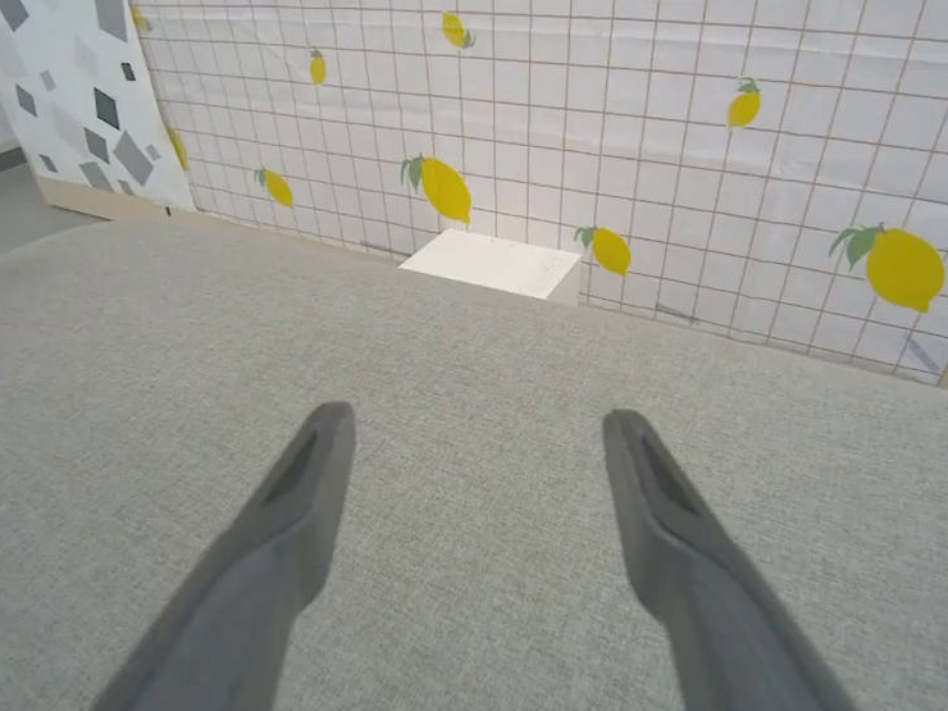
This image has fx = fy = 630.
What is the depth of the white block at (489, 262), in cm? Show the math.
Real size: about 21.6 cm
Edge pixels: (420, 249), (582, 280)
Size in pixels = sqrt((582 - 420)^2 + (280 - 249)^2) = 165 px
Distance = focal length * real size / size in pixels = 630 * 21.6 / 165 = 82.5 cm
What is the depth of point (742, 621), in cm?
7.0
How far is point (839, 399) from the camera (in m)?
0.259
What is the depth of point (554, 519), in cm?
21.2
